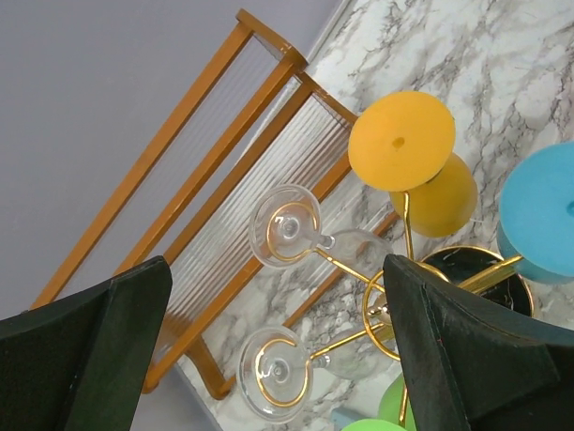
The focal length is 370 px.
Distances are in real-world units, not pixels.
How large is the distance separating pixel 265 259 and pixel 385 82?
17.82 inches

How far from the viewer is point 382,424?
0.723 feet

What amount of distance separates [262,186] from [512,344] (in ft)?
2.114

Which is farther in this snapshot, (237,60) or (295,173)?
(295,173)

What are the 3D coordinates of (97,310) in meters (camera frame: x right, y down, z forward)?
(-0.048, 0.024, 0.094)

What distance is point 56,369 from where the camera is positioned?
3.05 inches

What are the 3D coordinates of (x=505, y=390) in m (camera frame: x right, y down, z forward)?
(0.040, 0.032, 0.065)

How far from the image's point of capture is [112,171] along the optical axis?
599 mm

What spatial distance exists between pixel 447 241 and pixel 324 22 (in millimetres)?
484

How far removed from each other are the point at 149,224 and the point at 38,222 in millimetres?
245

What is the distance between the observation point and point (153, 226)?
401 mm

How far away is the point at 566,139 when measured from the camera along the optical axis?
462 millimetres

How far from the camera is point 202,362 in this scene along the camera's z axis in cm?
66.1

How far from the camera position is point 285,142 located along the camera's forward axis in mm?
683

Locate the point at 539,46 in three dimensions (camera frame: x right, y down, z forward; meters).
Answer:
(0.352, -0.235, 0.501)

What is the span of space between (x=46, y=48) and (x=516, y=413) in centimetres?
57.0

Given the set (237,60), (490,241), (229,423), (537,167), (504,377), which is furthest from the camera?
(229,423)

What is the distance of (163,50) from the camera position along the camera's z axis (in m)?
0.547

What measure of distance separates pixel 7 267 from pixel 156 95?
0.350 m

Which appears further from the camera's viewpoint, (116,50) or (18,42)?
(116,50)

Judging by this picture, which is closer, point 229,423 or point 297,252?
point 297,252

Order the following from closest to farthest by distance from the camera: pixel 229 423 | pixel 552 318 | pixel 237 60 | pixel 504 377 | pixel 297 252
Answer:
pixel 504 377 < pixel 297 252 < pixel 237 60 < pixel 552 318 < pixel 229 423

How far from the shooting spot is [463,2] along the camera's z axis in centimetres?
57.2
